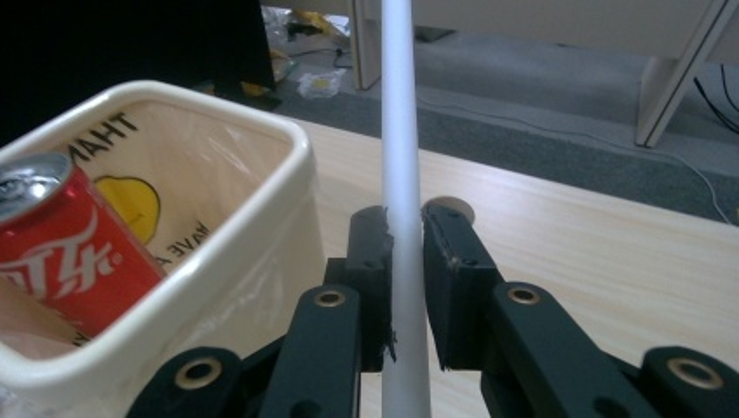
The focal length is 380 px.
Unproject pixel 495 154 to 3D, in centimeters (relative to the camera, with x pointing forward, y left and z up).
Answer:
(142.7, -48.3, 21.2)

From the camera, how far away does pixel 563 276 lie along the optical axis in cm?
30.1

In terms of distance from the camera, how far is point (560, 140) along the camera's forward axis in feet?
4.800

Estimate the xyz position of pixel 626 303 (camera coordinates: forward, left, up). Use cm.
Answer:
(28.0, -19.3, -7.0)

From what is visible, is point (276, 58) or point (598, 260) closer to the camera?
point (598, 260)

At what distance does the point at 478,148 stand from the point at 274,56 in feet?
4.106

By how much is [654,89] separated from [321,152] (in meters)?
1.544

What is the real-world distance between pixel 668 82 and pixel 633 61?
2.428 ft

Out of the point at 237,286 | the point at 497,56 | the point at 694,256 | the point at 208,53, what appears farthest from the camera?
the point at 497,56

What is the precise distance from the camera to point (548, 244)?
0.323 meters

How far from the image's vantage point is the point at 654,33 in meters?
1.201

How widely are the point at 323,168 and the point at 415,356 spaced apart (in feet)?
1.124

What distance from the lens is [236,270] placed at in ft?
0.534

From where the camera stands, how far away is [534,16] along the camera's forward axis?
1.320 metres

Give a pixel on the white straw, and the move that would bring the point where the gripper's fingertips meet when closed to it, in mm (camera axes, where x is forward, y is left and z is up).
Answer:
[400, 131], offset (10, -1, 34)

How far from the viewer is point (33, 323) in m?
0.224

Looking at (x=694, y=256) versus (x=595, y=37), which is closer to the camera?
(x=694, y=256)

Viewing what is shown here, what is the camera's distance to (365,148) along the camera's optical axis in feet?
1.432
